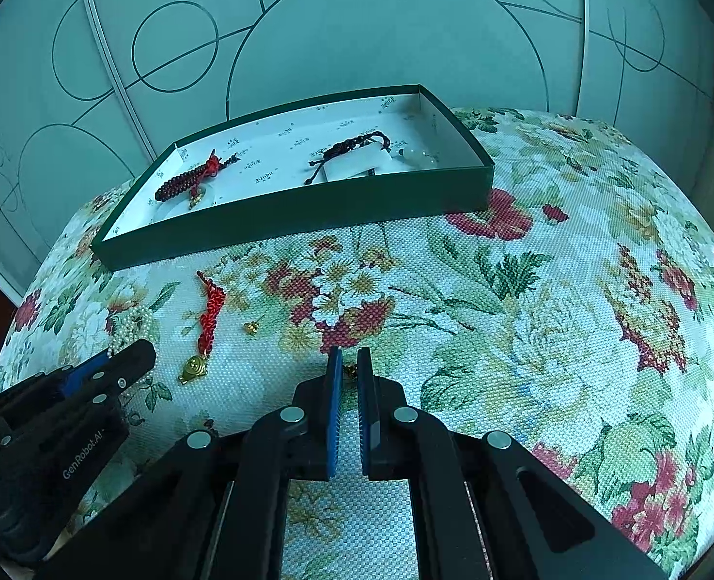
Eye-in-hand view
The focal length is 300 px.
The estimated depth of the spot at (379, 242) from the camera is 18.2 centimetres.
The estimated depth of the spot at (103, 225) from the camera is 20.5 centimetres.
The estimated depth of the spot at (247, 308) from the camera is 16.5 centimetres.
The estimated depth of the spot at (348, 406) from the camera is 12.3 centimetres.
The estimated depth of the spot at (141, 193) from the camera is 26.0 centimetres.
The estimated depth of the spot at (317, 405) from the camera is 8.1 centimetres.
From where the picture was taken, the spot at (188, 427) is about 12.2 centimetres away.
